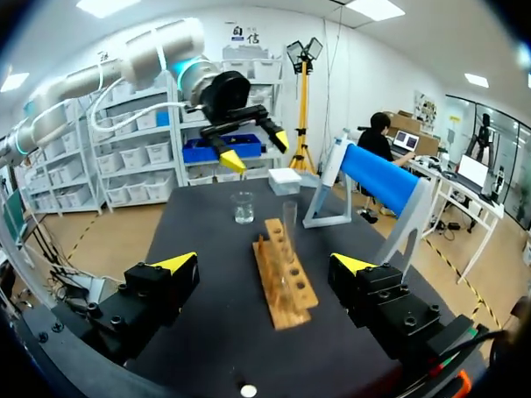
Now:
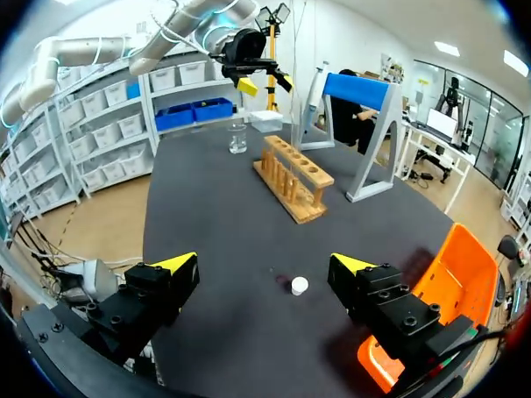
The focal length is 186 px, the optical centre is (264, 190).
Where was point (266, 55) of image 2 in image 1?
[297, 94]
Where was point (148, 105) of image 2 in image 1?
[176, 135]
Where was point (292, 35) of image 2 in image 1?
[325, 71]
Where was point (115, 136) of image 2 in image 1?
[142, 160]
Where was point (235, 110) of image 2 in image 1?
[264, 150]
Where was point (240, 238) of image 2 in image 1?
[215, 331]
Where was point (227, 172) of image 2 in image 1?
[225, 249]
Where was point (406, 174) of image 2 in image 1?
[433, 225]
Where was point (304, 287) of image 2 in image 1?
[251, 396]
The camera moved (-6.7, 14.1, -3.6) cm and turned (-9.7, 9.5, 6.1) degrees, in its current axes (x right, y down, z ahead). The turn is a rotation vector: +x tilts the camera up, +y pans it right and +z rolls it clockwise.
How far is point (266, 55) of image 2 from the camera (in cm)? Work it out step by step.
Same point in image 1: (297, 94)
Lens distortion: too large to triangulate
Depth by eye: about 203.3 cm
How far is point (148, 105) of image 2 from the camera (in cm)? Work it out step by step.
Same point in image 1: (176, 135)
Lens distortion: too large to triangulate
Depth by eye: about 146.9 cm
